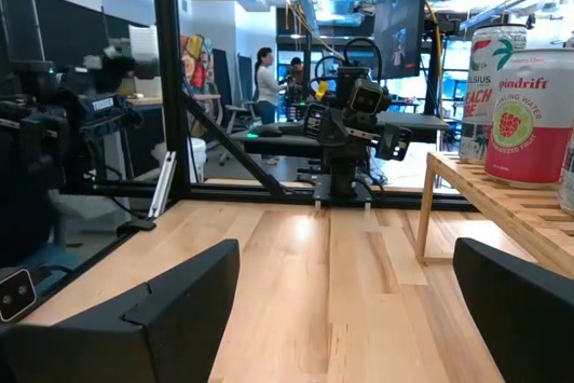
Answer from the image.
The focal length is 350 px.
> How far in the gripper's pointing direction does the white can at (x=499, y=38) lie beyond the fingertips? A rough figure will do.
Roughly 12 inches.
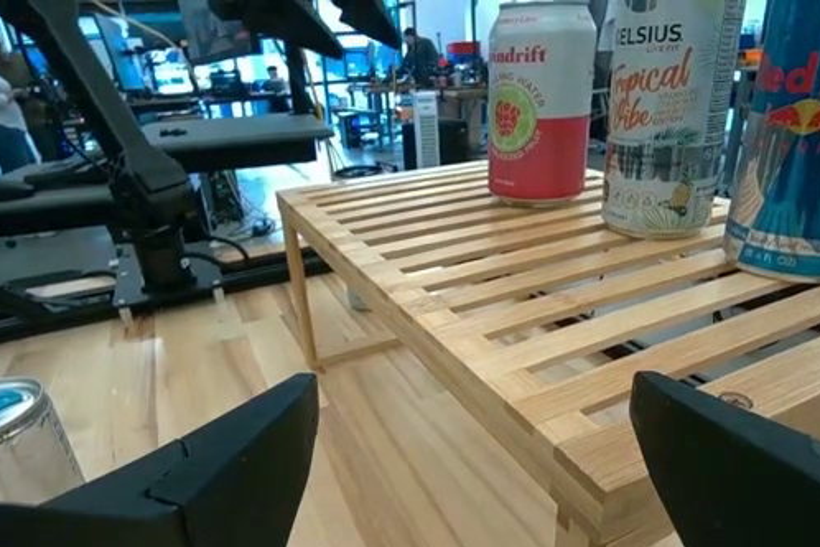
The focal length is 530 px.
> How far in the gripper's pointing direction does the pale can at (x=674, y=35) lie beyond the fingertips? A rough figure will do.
Roughly 7 inches.
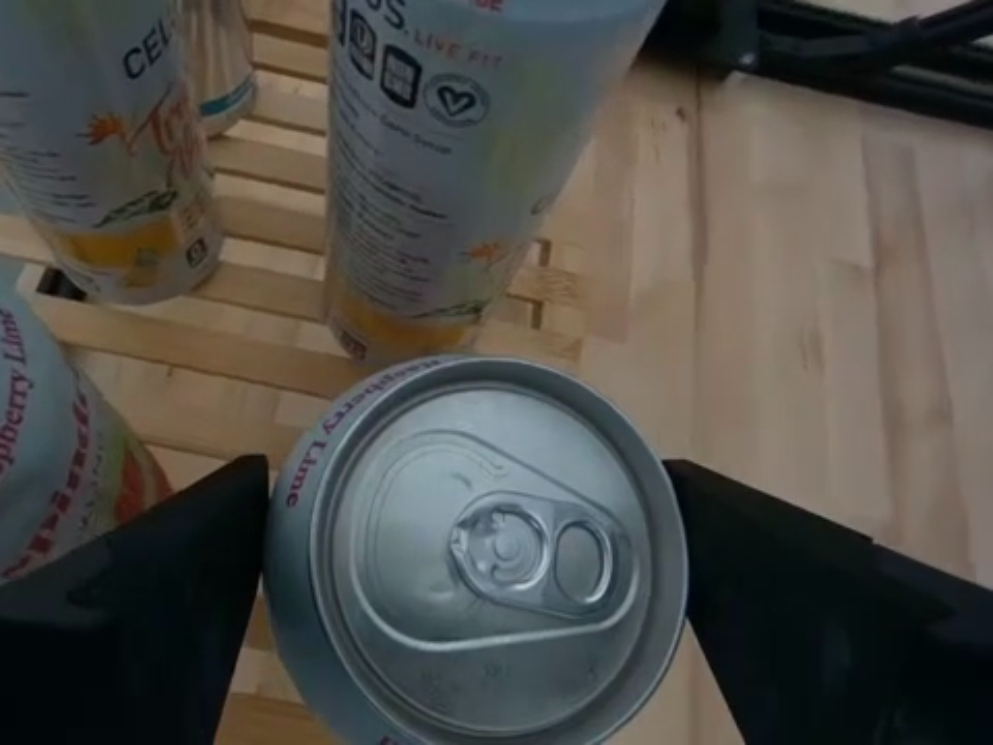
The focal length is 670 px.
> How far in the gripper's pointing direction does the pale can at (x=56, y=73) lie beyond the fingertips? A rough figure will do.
Roughly 2 inches.
